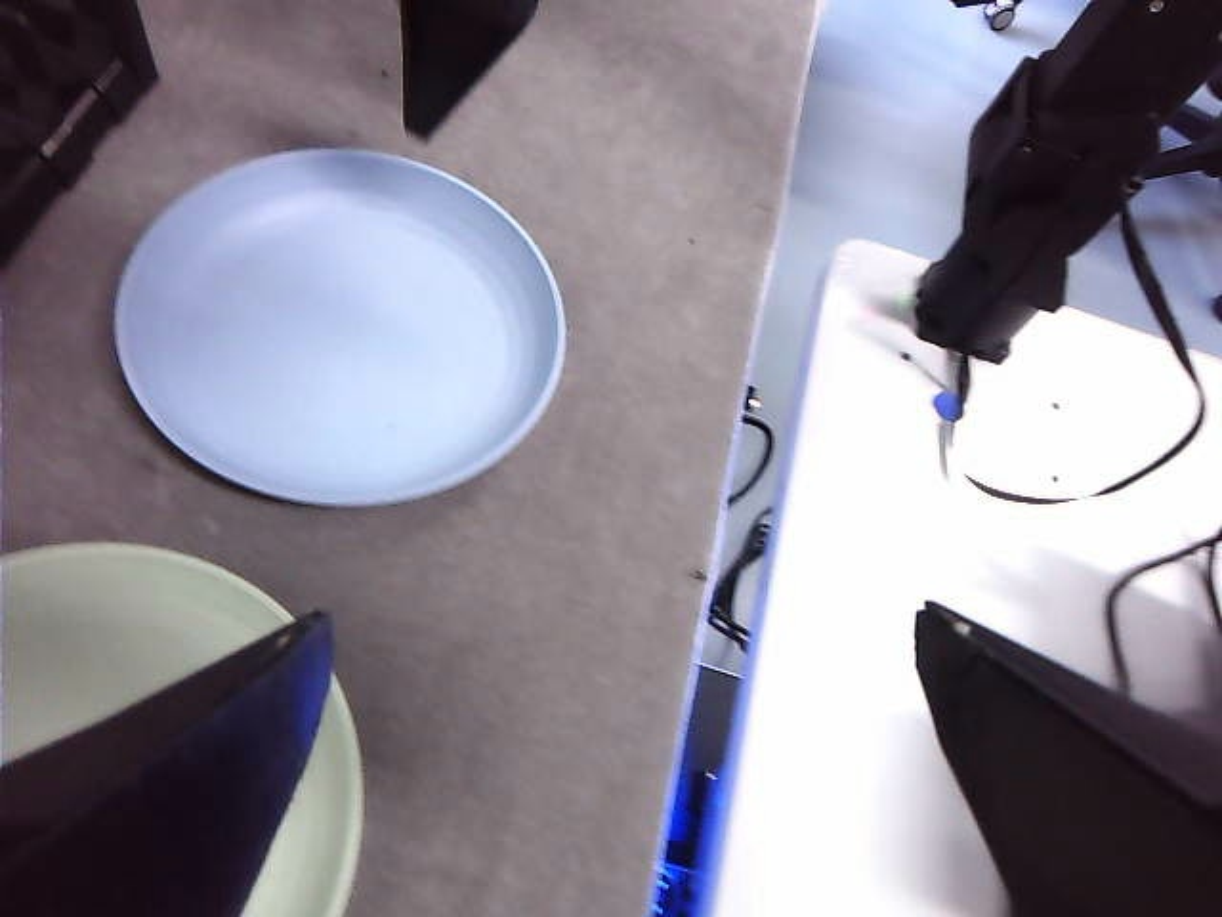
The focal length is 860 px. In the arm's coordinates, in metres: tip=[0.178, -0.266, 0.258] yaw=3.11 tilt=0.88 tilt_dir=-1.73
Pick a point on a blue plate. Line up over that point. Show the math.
Blue plate: at (338, 327)
Where the gripper would land: (526, 831)
Gap right in the image ≈ -0.106 m
Gap up in the image ≈ 0.226 m
Image right, in the arm's axes = (cos(yaw), sin(yaw)) = (cos(3.11), sin(3.11)) = (-1.000, 0.032)
Image up, in the arm's axes = (-sin(yaw), cos(yaw)) = (-0.032, -1.000)
Move = gap right × image right + gap up × image up = -0.106 × (-1.000, 0.032) + 0.226 × (-0.032, -1.000) = (0.099, -0.229) m
Goal = tip + move = (0.178, -0.266) + (0.099, -0.229) = (0.277, -0.495) m
Length of the move = √(0.099² + (-0.229)²) = 0.249 m
Lined up before moving (within 0.02 m)? 0.249 ≥ 0.02, so no
